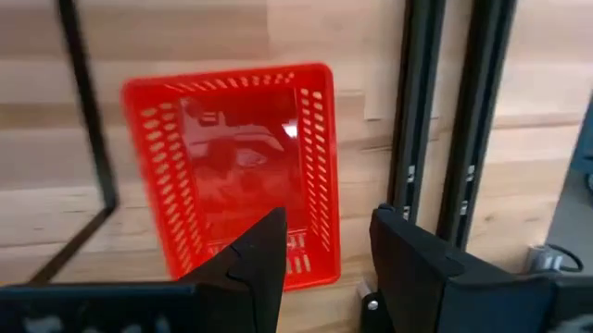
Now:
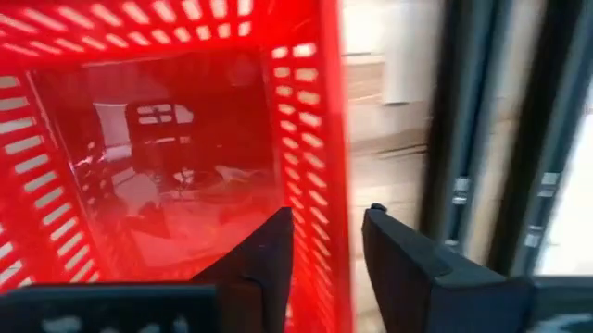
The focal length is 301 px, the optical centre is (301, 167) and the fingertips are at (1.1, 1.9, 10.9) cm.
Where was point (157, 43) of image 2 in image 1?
[242, 86]
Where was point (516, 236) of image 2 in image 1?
[453, 210]
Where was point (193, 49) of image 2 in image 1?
[259, 88]
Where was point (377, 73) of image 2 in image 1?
[360, 102]
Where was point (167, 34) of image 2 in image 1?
[247, 82]
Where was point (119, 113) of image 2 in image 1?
[217, 120]
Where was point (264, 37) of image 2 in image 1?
[296, 83]
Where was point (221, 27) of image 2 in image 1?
[275, 80]
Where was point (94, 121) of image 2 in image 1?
[204, 124]
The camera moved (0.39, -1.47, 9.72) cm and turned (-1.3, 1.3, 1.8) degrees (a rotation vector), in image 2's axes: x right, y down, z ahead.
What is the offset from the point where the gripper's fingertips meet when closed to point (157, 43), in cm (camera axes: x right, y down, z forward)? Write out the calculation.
Match in image 1: (242, 86)
Lens distortion: small
Without the rotation = (242, 86) rotated by (1.3, -1.3, -1.8) degrees = (232, 80)
Parallax in x = 232 - 157 = 75 px
Pixels from centre = 232 - 301 = -69 px
Depth = (focal length · move right - pixels from centre · move ahead) / parallax = (301 · 0.39 - (-69) · 9.72) / 75 = (117.39 - (-670.68)) / 75 = 788.07 / 75 = 10.5 cm
Right of the camera = (x - centre x) · depth / focal length = (157 - 301) · 10.5 / 301 = -5.0 cm
Down from the camera = (y - centre y) · depth / focal length = (43 - 167) · 10.5 / 301 = -4.3 cm
From the fingertips = (right, down, depth) - fingertips = (-5.0, -4.3, 10.5) - (1.1, 1.9, 10.9) = (-6.1, -6.2, -0.4) cm
Between the fingers? no
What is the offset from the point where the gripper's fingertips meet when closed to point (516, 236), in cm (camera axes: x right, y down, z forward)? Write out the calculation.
Match in image 1: (453, 210)
Lens distortion: small
Without the rotation = (453, 210) rotated by (1.3, -1.3, -1.8) degrees = (445, 198)
Parallax in x = 445 - 516 = -71 px
Pixels from centre = 445 - 301 = 144 px
Depth = (focal length · move right - pixels from centre · move ahead) / parallax = (301 · 0.39 - 144 · 9.72) / (-71) = (117.39 - 1399.68) / (-71) = -1282.29 / (-71) = 18.1 cm
Right of the camera ≈ 13.1 cm
Down from the camera ≈ 4.2 cm
From the fingertips = (right, down, depth) - fingertips = (13.1, 4.2, 18.1) - (1.1, 1.9, 10.9) = (12.0, 2.3, 7.2) cm
Between the fingers? no
